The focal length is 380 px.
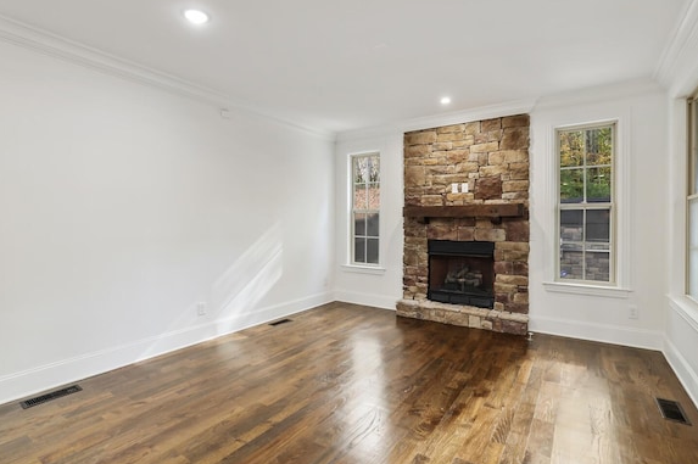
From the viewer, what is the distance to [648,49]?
3.14m

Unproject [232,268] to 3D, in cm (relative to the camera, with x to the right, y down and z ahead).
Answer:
(-139, 43, 446)

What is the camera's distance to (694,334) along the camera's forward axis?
9.32 feet

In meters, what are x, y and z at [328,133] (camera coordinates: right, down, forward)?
(-0.33, -1.55, 5.91)

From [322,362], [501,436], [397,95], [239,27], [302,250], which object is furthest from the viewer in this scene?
[302,250]

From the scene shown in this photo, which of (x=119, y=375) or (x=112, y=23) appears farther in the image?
(x=119, y=375)

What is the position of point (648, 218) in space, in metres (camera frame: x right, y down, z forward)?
(3.07, -0.14, 3.87)

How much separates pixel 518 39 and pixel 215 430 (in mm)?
3556

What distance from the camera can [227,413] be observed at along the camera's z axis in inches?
102

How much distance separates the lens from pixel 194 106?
401 cm

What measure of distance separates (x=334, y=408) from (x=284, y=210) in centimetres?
310

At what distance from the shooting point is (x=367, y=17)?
8.57 feet

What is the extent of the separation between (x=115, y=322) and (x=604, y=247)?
503 cm

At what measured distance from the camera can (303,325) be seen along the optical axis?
4716mm

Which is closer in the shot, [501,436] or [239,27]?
[501,436]

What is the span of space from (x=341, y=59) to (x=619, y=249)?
3.47 meters

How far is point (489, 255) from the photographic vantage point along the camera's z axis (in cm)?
480

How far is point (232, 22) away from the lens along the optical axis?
266 centimetres

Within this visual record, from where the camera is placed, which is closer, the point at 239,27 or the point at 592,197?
the point at 239,27

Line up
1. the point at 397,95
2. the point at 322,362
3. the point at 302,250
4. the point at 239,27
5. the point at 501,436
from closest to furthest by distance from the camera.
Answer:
the point at 501,436, the point at 239,27, the point at 322,362, the point at 397,95, the point at 302,250

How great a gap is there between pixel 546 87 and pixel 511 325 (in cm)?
268

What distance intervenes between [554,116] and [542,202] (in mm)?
997

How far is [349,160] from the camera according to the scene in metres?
6.07
